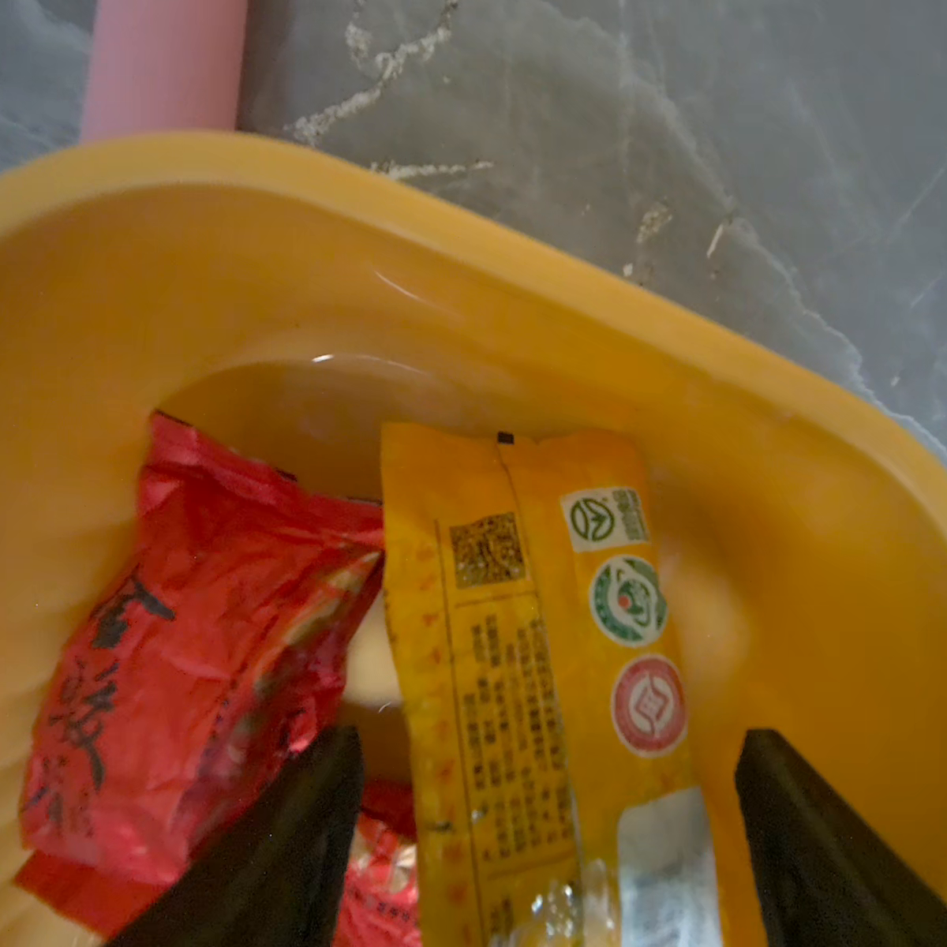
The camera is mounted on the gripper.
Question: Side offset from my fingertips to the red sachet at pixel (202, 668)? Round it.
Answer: I'd say 6 cm to the left.

